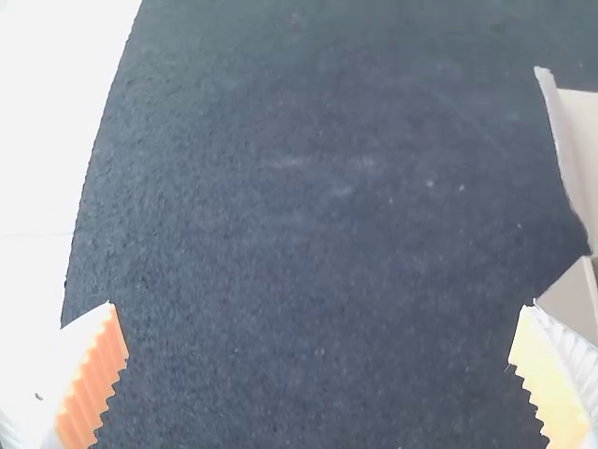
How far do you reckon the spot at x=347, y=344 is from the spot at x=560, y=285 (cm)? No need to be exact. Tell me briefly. ~15 centimeters
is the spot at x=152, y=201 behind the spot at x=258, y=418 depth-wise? yep
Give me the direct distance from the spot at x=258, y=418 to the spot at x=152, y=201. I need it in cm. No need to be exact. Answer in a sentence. My estimate is 19 centimeters.
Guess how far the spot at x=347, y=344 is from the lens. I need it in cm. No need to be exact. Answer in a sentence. It's about 34 centimeters away.
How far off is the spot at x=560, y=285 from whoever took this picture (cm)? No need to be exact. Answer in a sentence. The depth is 32 centimeters.
